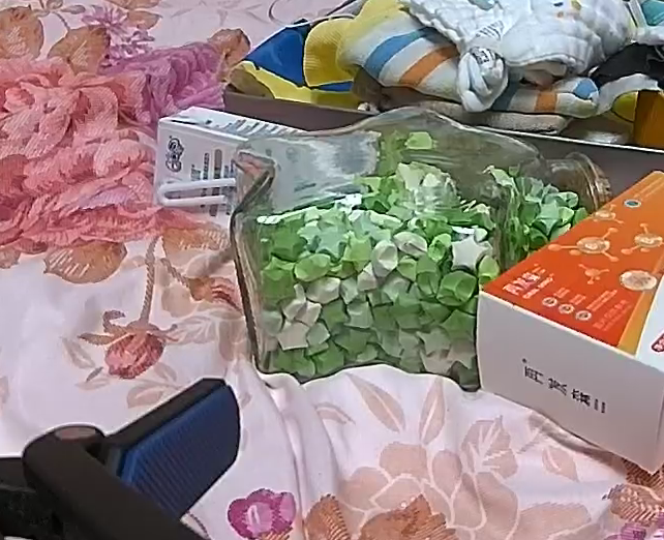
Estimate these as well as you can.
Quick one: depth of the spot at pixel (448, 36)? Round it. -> approx. 40 cm
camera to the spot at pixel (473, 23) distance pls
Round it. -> approx. 39 cm
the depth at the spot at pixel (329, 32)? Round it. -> approx. 46 cm
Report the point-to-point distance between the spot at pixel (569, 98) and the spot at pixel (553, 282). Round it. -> approx. 16 cm
